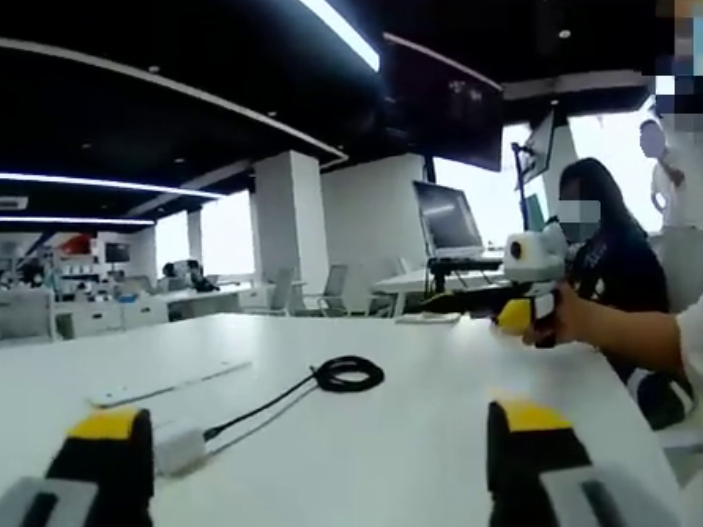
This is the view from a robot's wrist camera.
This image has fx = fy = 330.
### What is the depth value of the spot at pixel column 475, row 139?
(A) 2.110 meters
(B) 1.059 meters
(B)

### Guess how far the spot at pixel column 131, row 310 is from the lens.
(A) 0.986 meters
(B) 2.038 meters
(B)

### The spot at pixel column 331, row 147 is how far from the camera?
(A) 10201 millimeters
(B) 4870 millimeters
(B)

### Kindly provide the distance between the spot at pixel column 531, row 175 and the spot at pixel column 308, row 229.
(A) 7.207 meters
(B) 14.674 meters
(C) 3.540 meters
(C)

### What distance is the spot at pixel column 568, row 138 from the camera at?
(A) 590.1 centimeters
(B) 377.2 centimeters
(B)

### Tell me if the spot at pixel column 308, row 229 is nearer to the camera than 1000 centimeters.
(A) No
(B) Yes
(B)

